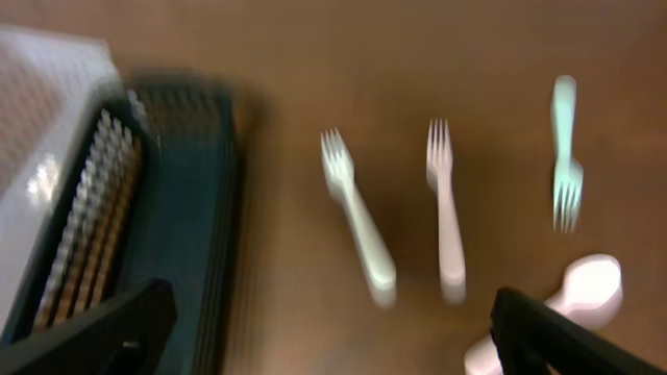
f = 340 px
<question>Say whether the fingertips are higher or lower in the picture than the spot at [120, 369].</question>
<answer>higher</answer>
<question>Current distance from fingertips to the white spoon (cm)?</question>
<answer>29.8</answer>
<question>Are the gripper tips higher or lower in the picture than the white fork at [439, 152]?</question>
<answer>lower</answer>
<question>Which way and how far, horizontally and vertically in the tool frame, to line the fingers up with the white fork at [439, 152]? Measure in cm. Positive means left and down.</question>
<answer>(-11.3, 4.5)</answer>
